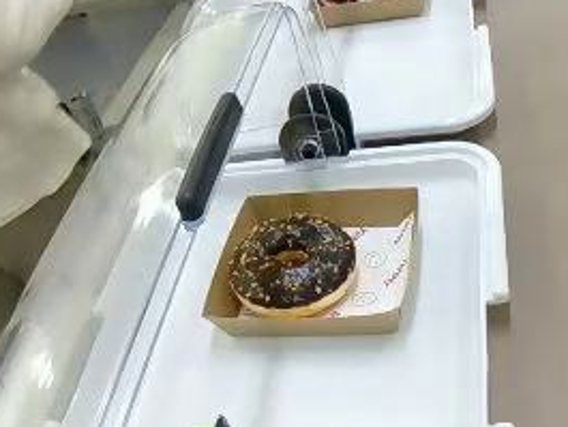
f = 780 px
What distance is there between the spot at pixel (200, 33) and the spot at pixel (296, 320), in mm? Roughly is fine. around 221 millimetres
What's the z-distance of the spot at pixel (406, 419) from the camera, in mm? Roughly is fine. around 463 millimetres
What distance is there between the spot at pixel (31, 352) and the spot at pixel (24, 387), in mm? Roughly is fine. around 21 millimetres
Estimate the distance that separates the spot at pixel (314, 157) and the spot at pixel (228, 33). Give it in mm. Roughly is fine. around 156 millimetres
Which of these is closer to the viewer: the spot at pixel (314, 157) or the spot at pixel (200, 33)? the spot at pixel (200, 33)
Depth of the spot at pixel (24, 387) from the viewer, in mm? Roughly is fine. around 331 millimetres
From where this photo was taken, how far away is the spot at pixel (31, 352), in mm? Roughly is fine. around 348 millimetres
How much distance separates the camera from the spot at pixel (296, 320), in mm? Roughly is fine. around 518 millimetres
